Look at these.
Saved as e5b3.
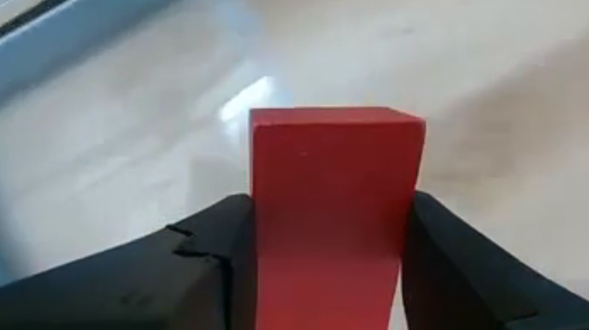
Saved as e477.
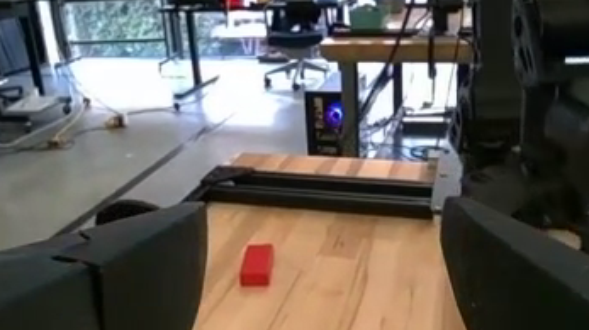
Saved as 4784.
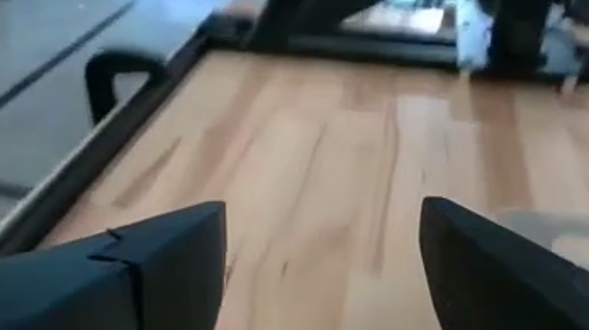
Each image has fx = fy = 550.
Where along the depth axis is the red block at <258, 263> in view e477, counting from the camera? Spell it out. five hundred ninety-seven millimetres
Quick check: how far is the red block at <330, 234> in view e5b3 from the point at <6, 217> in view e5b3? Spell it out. one hundred eighty-two millimetres
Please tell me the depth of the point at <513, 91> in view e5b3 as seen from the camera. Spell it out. two hundred twenty-four millimetres
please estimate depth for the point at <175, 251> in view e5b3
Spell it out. seventy-nine millimetres
